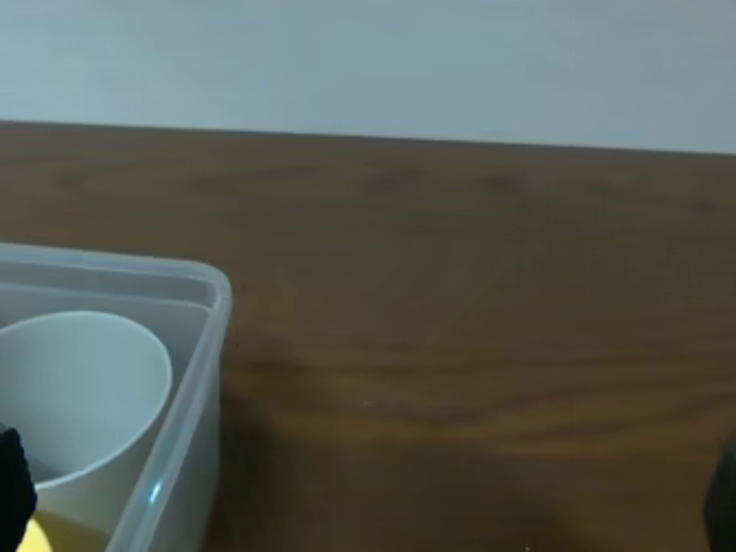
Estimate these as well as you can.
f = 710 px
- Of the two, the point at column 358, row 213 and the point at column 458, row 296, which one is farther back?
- The point at column 358, row 213
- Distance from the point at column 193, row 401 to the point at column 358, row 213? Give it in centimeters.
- 30.1 cm
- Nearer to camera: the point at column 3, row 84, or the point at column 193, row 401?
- The point at column 193, row 401
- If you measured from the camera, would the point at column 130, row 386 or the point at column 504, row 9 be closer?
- The point at column 130, row 386
